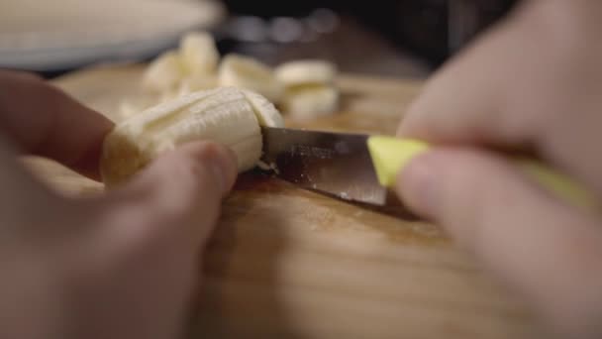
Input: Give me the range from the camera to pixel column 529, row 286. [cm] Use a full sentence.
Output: Looking through the camera, pixel column 529, row 286 is about 23.6cm away.
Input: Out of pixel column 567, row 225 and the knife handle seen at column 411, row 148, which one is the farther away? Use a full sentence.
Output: Of the two, pixel column 567, row 225 and the knife handle seen at column 411, row 148, the farther is the knife handle seen at column 411, row 148.
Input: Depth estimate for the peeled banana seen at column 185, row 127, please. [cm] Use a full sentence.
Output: Measured from the camera, the peeled banana seen at column 185, row 127 is 31.2cm away.
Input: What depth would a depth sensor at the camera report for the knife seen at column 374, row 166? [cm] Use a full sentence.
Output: The knife seen at column 374, row 166 sits 30.2cm from the camera.
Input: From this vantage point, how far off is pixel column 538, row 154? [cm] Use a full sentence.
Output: The camera is separated from pixel column 538, row 154 by 26.6cm.
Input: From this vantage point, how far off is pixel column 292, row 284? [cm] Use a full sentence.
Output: Pixel column 292, row 284 appears at a camera distance of 27.6cm.
